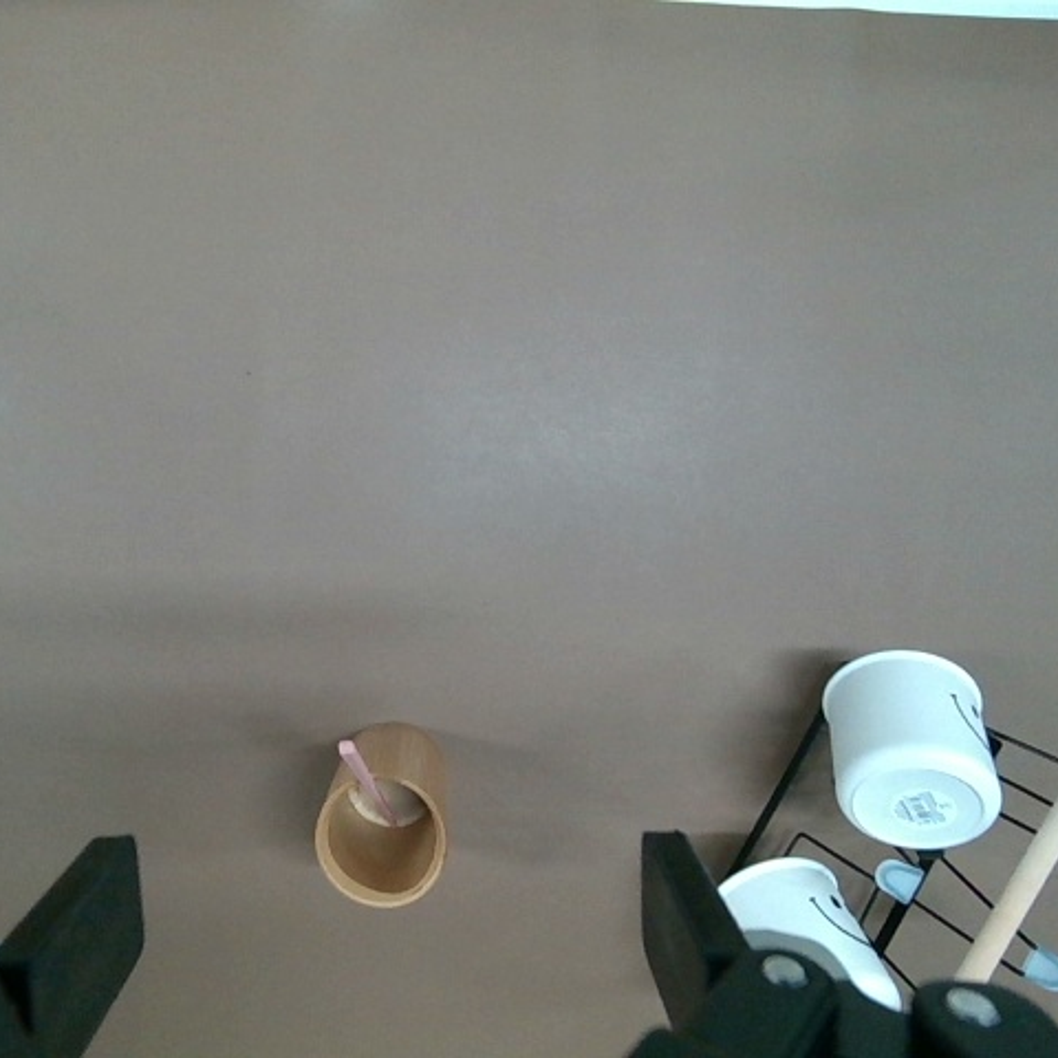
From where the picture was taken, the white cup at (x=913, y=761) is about 48.9 cm away.
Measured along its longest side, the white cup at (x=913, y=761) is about 12.1 cm.
